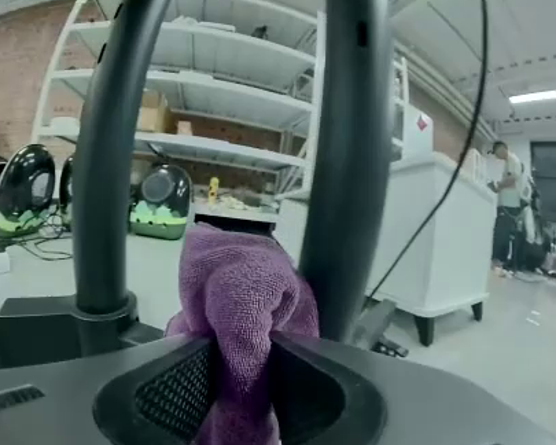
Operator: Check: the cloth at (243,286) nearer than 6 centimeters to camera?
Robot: No.
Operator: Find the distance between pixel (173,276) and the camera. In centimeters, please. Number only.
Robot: 57.2
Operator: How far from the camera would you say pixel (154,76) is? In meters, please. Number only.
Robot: 1.047
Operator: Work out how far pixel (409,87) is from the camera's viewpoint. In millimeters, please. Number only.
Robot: 2820
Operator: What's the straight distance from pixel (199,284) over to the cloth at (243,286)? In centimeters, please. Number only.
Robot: 2.8
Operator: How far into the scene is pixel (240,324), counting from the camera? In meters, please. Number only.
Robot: 0.089
